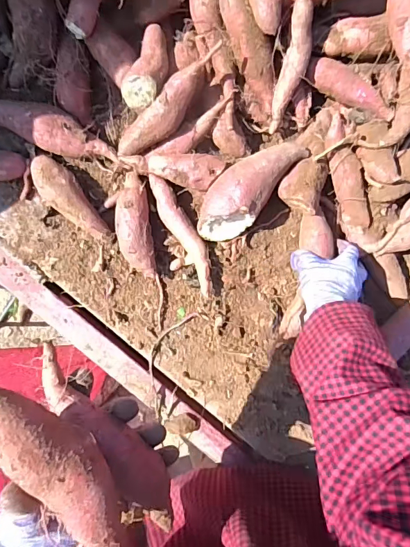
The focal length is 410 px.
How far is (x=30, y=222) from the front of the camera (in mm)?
594

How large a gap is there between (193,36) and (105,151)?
19.3cm

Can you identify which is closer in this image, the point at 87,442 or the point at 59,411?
the point at 87,442

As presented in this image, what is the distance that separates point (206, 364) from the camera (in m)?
0.60

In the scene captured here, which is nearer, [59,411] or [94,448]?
[94,448]

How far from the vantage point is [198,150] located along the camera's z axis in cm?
59.0

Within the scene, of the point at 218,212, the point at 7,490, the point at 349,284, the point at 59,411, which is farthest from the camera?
the point at 218,212

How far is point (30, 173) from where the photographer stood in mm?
577

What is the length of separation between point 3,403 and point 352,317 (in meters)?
0.33

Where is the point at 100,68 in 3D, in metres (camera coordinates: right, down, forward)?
(-0.143, -0.282, 0.564)

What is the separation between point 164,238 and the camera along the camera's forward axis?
585mm

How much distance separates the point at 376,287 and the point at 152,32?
1.532 feet

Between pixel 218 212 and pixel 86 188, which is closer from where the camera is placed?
pixel 218 212

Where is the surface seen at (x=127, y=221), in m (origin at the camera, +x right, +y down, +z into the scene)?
(-0.104, -0.070, 0.550)

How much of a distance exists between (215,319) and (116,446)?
298 millimetres

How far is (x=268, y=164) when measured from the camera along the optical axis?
53.7 centimetres

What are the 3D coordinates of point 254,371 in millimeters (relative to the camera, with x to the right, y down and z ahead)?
(73, 144, 597)

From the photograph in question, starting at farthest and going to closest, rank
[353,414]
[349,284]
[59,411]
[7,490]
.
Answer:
[349,284] → [353,414] → [59,411] → [7,490]

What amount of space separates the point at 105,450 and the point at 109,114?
0.47 m

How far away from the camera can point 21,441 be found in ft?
0.80

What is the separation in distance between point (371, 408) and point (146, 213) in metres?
0.37

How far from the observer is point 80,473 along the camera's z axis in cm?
26.0

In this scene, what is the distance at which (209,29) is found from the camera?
1.757 feet
